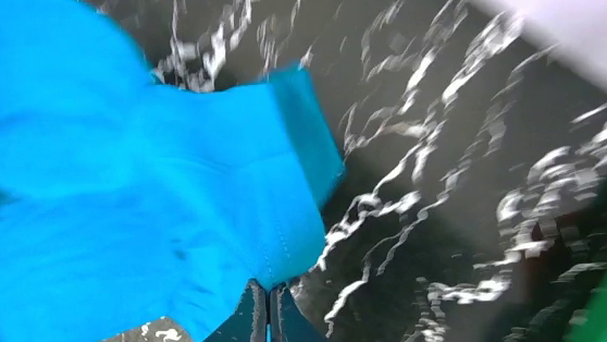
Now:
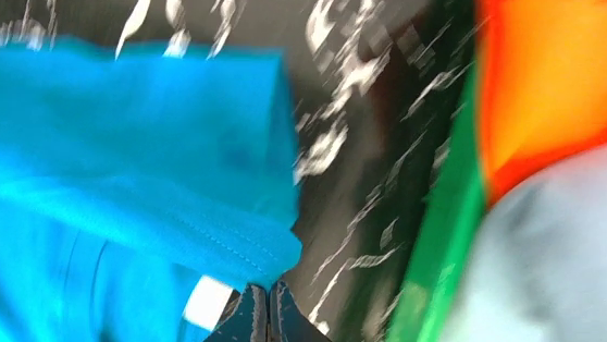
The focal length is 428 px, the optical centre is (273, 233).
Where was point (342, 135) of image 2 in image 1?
[504, 281]
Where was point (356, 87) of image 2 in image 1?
[523, 252]
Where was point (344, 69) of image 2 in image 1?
[518, 239]
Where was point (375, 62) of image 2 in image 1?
[542, 243]
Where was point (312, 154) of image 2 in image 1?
[480, 287]
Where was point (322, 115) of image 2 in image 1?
[494, 264]
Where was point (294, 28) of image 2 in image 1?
[490, 205]
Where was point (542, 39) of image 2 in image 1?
out of view
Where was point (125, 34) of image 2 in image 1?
[383, 181]
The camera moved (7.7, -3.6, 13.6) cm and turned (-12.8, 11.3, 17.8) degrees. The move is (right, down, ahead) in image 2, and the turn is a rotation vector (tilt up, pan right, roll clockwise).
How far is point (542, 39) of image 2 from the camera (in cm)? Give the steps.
Match in image 1: out of view, so can't triangulate
Estimated depth ≈ 17.7 cm
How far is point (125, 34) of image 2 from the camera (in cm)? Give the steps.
Match in image 1: (383, 181)
Lens distortion: small
With the camera's turn undone = (383, 181) rotated by (12.8, -11.3, -17.8) degrees = (264, 64)
Disparity in x = 264 - 125 = 139 px
Pixels from centre = 264 - 273 = -9 px
Depth = (focal length · move right - pixels from centre · move ahead) / disparity = (428 · 7.7 - (-9) · 13.6) / 139 = (3295.6 - (-122.4)) / 139 = 3418 / 139 = 24.6 cm
